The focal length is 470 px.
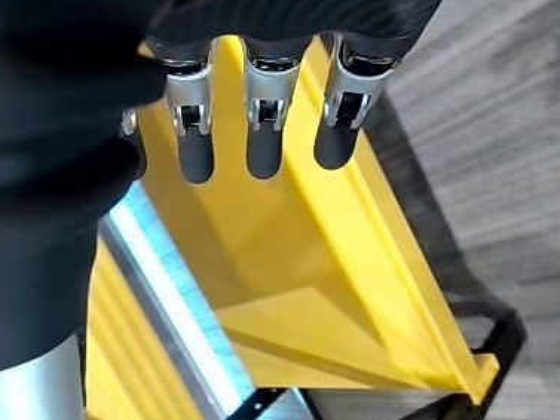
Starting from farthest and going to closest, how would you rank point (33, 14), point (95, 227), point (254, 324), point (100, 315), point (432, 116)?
point (254, 324)
point (432, 116)
point (100, 315)
point (95, 227)
point (33, 14)

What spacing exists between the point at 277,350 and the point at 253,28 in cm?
74.2

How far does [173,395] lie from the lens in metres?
0.317

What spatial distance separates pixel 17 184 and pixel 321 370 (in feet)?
2.387

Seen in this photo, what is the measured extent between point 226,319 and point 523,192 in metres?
0.510

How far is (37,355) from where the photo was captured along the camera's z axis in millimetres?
65

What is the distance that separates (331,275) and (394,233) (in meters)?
0.114

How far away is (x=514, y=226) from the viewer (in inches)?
25.56

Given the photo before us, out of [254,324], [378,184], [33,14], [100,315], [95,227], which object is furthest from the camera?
[254,324]

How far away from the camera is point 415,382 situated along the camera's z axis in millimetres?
612

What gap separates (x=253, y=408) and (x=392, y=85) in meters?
0.612

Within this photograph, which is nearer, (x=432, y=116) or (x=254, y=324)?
(x=432, y=116)

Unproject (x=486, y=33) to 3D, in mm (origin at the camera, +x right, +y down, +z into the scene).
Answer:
(238, -204, 586)

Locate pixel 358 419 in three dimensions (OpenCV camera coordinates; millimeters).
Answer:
(168, 453, 1007)

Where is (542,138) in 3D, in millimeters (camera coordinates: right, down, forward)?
(308, -82, 592)

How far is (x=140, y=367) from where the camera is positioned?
1.006ft

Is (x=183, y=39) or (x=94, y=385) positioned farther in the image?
(x=94, y=385)

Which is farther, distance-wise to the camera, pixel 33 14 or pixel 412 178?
pixel 412 178

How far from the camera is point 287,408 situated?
3.669 ft

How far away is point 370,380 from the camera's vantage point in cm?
66.4

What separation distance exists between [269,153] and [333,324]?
0.512 m

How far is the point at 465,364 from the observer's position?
58.0 cm

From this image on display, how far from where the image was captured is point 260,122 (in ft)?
0.579
